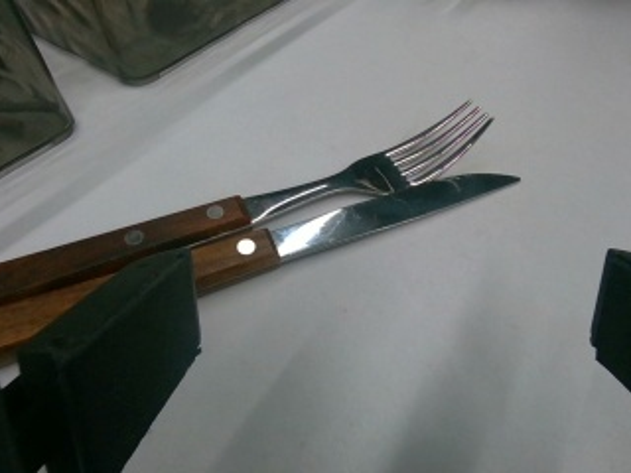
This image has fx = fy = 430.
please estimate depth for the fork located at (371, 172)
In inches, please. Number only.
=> 6.9
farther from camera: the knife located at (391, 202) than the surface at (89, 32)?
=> no
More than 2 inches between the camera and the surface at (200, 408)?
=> yes
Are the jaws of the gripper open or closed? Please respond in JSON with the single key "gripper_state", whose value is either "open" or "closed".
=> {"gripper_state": "open"}
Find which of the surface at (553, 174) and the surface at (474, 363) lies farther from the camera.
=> surface at (553, 174)
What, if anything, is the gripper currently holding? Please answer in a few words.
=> Nothing
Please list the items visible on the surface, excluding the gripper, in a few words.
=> Fork, knife, dark translucent containers
